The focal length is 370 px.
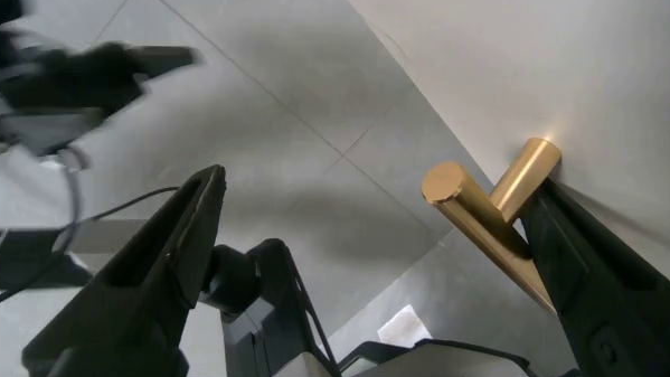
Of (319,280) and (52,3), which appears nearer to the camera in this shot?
(52,3)

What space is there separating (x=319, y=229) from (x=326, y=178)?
13.3 centimetres

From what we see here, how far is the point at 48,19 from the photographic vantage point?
0.445 m

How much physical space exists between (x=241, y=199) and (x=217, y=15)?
317 millimetres

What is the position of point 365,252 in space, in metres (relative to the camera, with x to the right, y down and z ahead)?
(0.071, 0.149, 0.856)

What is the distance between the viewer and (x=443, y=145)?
0.726m

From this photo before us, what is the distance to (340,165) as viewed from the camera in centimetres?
68.4

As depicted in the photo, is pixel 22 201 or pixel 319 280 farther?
pixel 319 280

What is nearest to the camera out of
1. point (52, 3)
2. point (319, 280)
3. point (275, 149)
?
point (52, 3)

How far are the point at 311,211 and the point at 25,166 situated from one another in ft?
1.519

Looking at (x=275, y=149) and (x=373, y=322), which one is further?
(x=373, y=322)

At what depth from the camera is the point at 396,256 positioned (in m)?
0.894

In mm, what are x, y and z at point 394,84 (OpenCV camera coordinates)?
(98, -172, 599)

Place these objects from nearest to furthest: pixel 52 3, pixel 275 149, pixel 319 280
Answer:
1. pixel 52 3
2. pixel 275 149
3. pixel 319 280

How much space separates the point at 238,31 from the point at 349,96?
0.641 feet

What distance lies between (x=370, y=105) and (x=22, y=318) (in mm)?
726

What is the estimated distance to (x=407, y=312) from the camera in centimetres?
88.4

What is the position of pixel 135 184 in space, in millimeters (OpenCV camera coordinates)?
(-328, -8, 604)

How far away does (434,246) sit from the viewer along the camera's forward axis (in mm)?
904

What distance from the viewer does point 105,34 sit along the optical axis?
1.536 feet

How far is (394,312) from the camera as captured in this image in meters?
0.909

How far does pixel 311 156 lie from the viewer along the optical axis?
0.656 m

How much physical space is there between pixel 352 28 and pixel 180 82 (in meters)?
0.261
